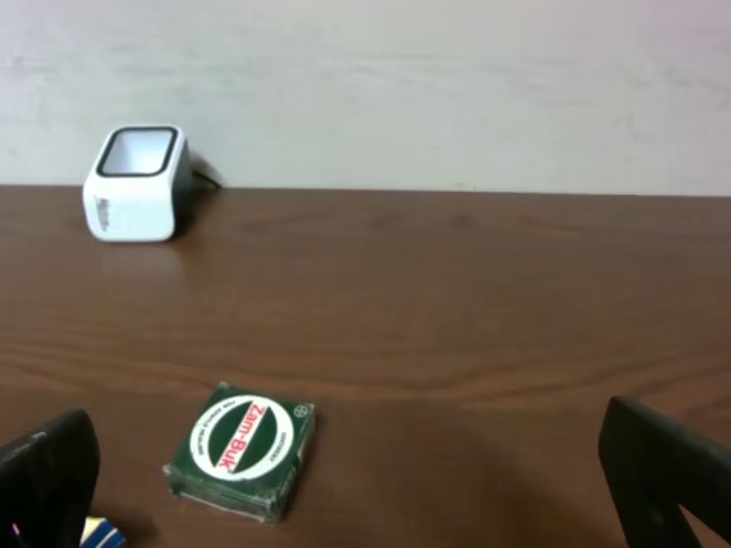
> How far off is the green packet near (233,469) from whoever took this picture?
0.249 meters.
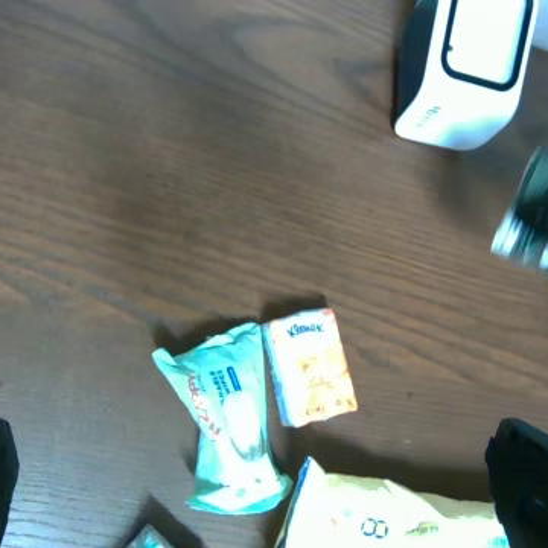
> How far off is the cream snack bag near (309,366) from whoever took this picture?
0.337 meters.
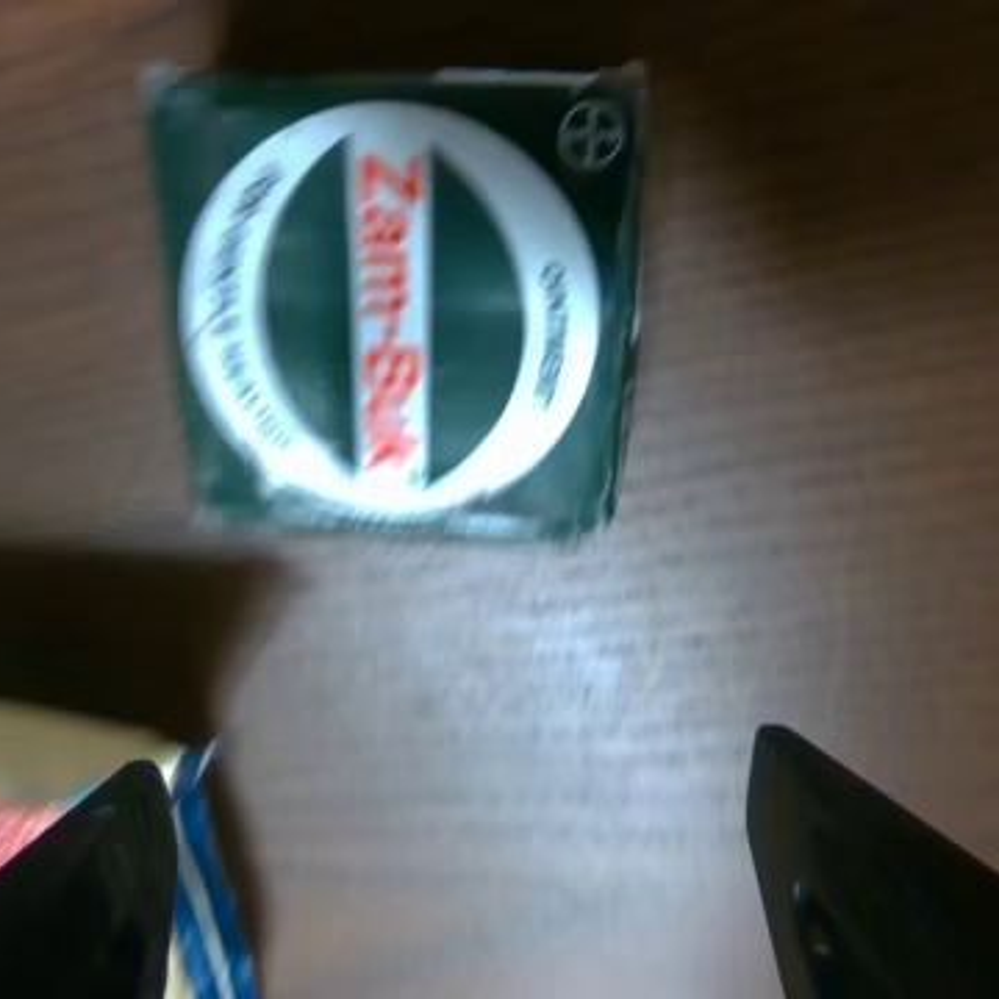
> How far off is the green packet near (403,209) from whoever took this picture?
0.113 meters.
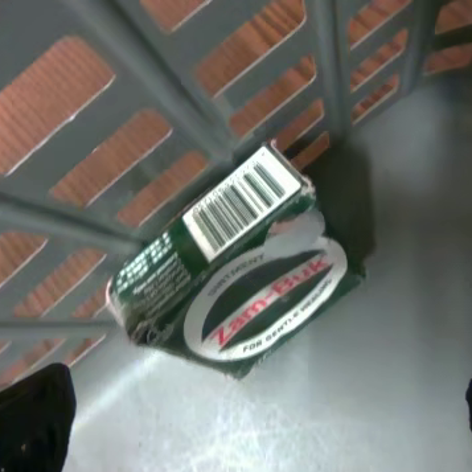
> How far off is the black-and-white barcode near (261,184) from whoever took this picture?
0.110 meters.
